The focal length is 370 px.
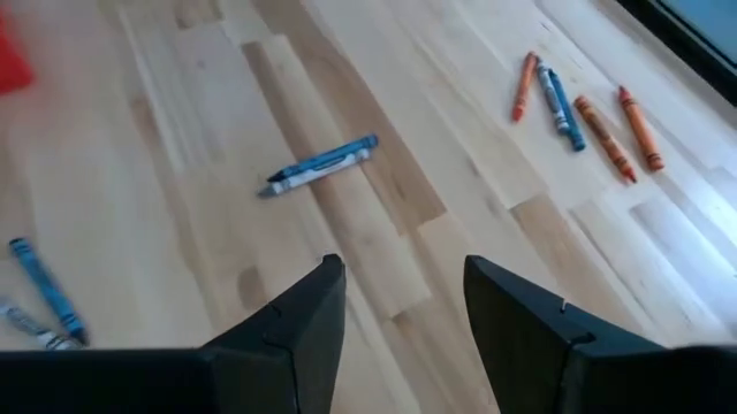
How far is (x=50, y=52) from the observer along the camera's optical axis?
32.3 centimetres

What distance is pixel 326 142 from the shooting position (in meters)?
0.307

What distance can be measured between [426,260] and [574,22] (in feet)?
1.055

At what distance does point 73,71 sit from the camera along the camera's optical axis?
316 millimetres

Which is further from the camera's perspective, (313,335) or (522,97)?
(522,97)

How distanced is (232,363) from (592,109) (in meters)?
0.385

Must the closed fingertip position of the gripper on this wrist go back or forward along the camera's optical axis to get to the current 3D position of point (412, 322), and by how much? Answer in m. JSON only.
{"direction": "forward", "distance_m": 0.141}

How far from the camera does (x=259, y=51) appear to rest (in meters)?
0.344

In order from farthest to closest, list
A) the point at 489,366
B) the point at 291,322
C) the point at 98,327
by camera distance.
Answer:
the point at 98,327 → the point at 489,366 → the point at 291,322

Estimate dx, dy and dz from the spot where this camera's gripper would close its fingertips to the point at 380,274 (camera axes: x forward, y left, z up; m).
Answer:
(0.153, 0.008, -0.029)

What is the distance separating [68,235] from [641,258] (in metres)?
0.419

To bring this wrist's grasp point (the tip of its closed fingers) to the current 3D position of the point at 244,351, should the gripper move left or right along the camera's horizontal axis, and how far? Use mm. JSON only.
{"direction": "left", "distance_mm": 30}

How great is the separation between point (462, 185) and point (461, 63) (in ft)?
0.441

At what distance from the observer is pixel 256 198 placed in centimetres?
28.0

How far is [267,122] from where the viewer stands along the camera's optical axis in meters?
0.310

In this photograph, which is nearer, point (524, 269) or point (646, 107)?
point (524, 269)

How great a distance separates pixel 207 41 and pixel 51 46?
13.2 cm

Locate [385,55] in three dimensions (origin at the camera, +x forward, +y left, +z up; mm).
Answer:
(354, -8, 143)

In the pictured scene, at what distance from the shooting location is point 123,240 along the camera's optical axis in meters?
0.257

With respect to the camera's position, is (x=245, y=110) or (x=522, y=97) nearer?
(x=245, y=110)

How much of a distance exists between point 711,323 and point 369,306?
247mm

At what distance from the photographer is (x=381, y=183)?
0.294 meters

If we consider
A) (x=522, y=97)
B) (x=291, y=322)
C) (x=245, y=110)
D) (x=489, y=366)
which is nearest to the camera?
(x=291, y=322)

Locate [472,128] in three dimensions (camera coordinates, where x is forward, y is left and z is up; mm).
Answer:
(325, -84, 68)

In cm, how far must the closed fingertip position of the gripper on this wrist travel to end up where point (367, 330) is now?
15.1

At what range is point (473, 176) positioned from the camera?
11.97 inches

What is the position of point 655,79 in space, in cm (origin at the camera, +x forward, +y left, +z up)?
(37.0, -28.0, 12.7)
